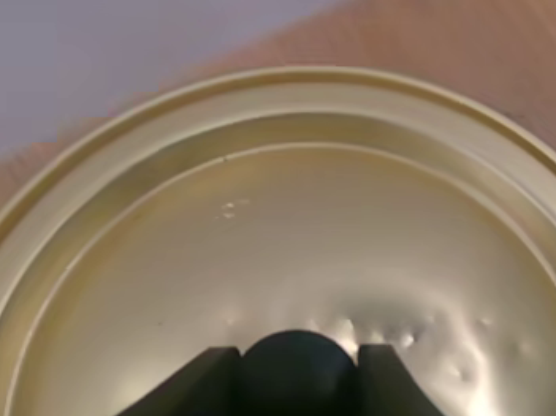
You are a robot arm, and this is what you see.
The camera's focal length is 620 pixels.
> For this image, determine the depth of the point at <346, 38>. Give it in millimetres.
315 millimetres
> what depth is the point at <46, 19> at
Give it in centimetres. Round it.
33 centimetres
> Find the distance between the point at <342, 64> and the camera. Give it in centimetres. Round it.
31 centimetres
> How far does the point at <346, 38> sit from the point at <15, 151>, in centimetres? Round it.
17 centimetres
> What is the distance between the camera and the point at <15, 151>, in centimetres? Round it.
32 centimetres
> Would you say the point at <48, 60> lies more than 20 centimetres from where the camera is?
yes
